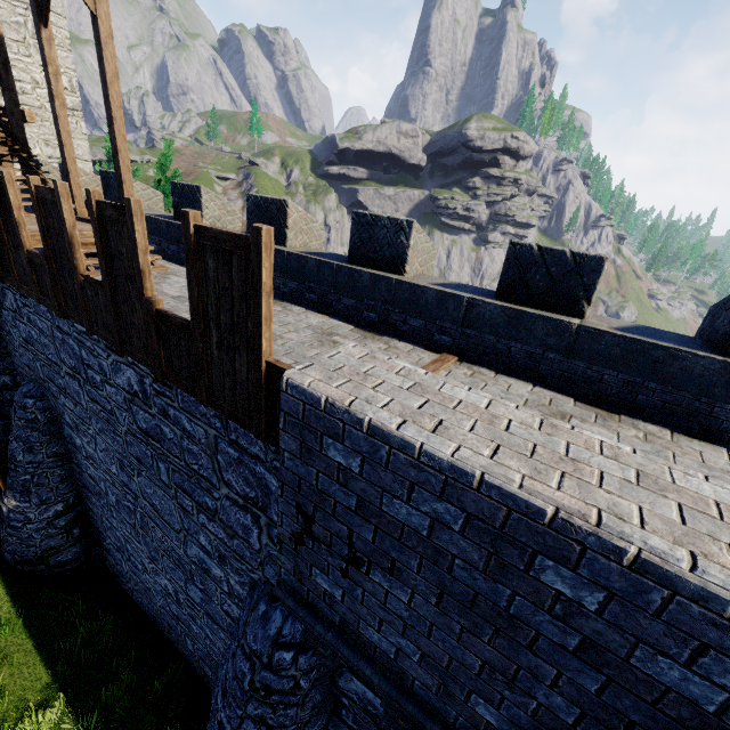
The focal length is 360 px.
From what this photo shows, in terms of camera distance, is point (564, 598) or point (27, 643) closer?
point (564, 598)

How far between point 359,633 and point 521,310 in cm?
461

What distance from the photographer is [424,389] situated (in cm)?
288

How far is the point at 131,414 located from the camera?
6.07 meters

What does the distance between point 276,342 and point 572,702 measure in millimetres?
5167

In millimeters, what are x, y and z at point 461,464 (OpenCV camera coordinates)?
(572, 592, 2166)

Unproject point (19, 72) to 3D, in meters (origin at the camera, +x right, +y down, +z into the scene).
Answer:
(-13.01, -11.03, 13.76)

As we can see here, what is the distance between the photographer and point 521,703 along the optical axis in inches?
95.9

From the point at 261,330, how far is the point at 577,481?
2.74m

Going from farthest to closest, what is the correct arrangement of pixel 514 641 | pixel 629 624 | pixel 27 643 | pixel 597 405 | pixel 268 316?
pixel 27 643
pixel 597 405
pixel 268 316
pixel 514 641
pixel 629 624

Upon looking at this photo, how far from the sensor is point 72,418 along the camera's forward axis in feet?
26.5

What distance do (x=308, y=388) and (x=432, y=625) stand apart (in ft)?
6.53

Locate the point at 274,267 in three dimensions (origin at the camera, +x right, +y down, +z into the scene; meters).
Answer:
(-2.01, -2.16, 8.09)

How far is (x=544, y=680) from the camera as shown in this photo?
2271 mm

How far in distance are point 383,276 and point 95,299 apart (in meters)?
4.55

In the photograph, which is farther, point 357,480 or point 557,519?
point 357,480

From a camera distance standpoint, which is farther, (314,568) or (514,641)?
(314,568)

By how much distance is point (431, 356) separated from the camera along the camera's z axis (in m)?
6.14

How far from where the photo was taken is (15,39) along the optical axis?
13.4 meters

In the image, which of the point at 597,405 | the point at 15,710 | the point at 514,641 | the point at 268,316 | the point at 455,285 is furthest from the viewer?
the point at 15,710

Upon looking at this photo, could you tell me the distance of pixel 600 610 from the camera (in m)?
1.93

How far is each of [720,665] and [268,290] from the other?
362cm

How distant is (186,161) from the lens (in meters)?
75.1
